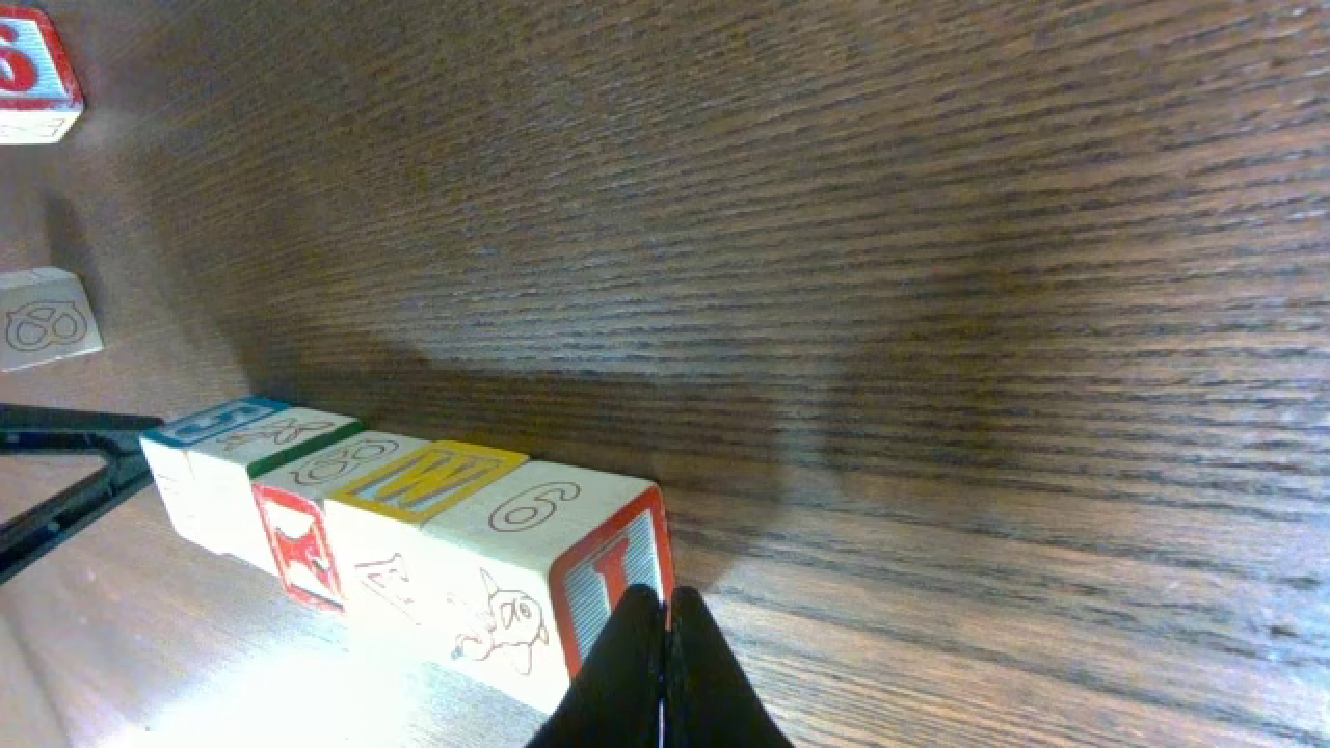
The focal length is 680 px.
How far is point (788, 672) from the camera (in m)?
0.12
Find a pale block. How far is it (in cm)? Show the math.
Position in the image: (52, 333)
Opposite edges: (32, 271), (52, 360)
Apparent size = sqrt((52 - 32)^2 + (360 - 271)^2) = 91 px
True size ≈ 3.4 cm
Depth = focal length * true size / apparent size = 680 * 3.4 / 91 = 25.4 cm
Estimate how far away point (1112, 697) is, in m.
0.09
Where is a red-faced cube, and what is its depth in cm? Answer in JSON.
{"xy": [38, 86], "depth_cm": 19.5}
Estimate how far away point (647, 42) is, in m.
0.10
